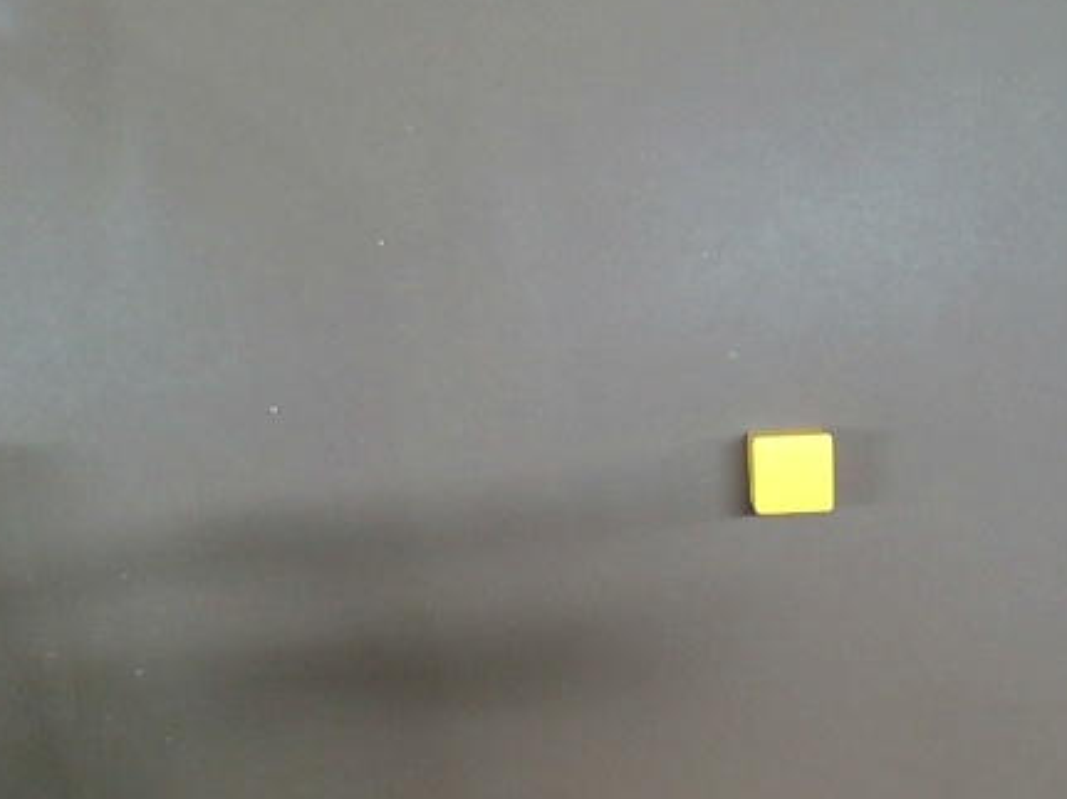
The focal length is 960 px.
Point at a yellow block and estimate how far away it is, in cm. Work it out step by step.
Position in the image: (790, 463)
Edge pixels: (748, 472), (833, 472)
Size in pixels = 833 - 748 = 85 px
Actual size ≈ 5.3 cm
Depth = focal length · actual size / size in pixels = 960 · 5.3 / 85 = 59.9 cm
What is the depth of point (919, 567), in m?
0.664
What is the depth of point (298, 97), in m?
0.621
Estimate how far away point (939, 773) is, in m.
0.688
